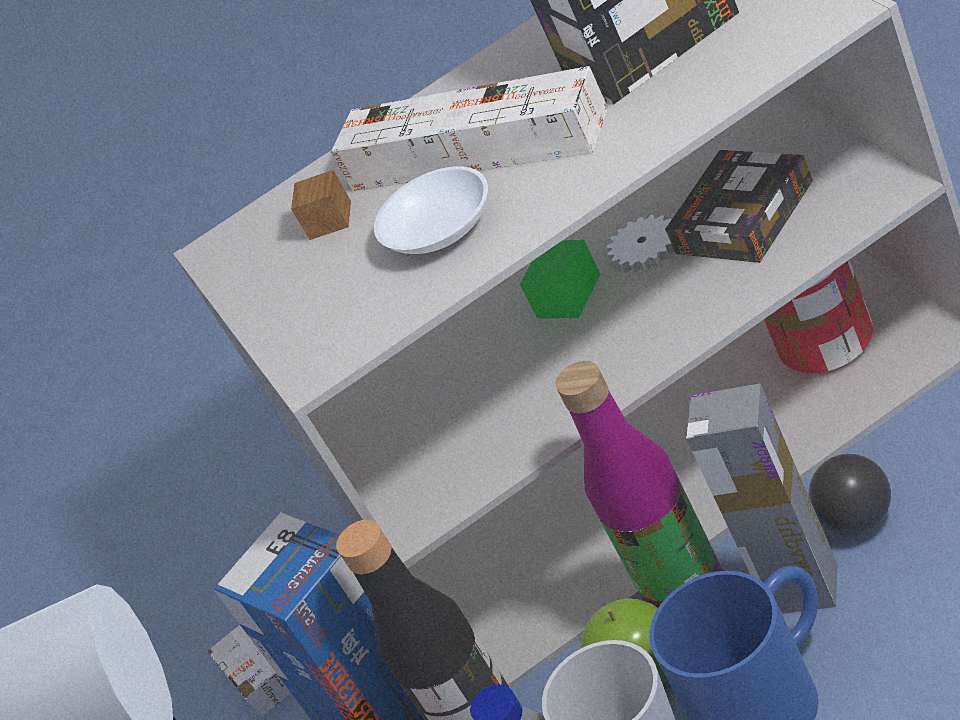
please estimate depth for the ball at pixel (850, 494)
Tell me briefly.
About 1.29 meters from the camera.
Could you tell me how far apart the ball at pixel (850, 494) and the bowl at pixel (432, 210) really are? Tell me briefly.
It comes to 0.34 meters.
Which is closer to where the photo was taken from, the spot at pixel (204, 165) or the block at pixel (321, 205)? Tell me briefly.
The block at pixel (321, 205) is closest.
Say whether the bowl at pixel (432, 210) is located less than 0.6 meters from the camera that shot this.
no
